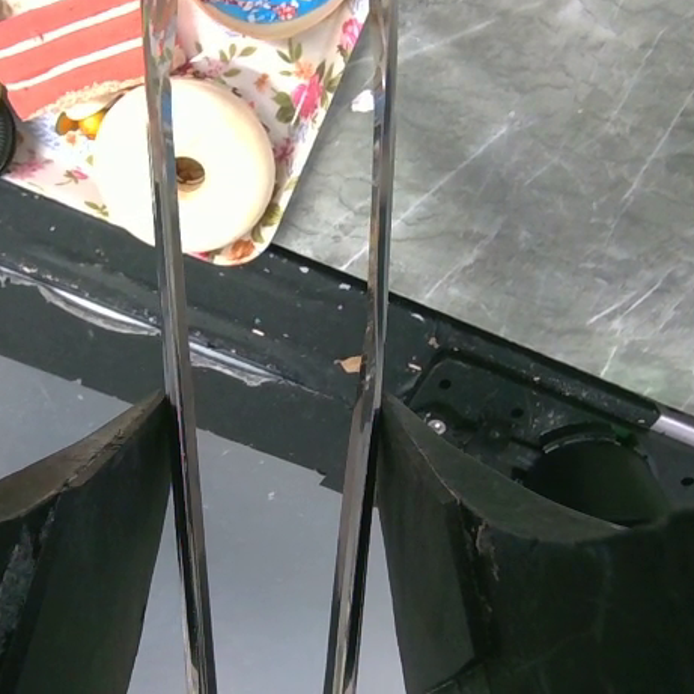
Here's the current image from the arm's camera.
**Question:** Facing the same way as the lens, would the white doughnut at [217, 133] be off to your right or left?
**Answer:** left

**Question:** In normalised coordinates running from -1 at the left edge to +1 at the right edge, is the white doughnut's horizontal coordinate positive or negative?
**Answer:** negative

